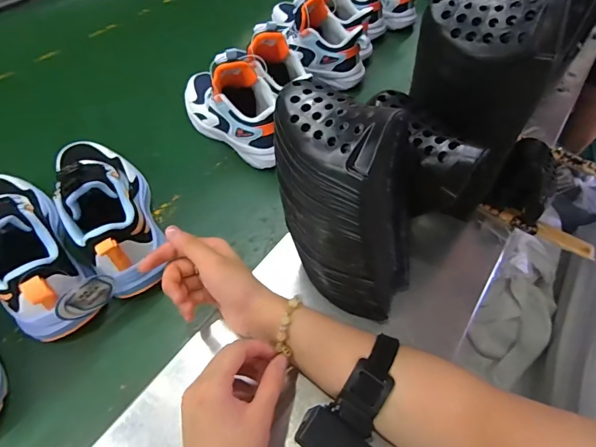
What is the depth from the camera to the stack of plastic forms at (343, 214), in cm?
36.1
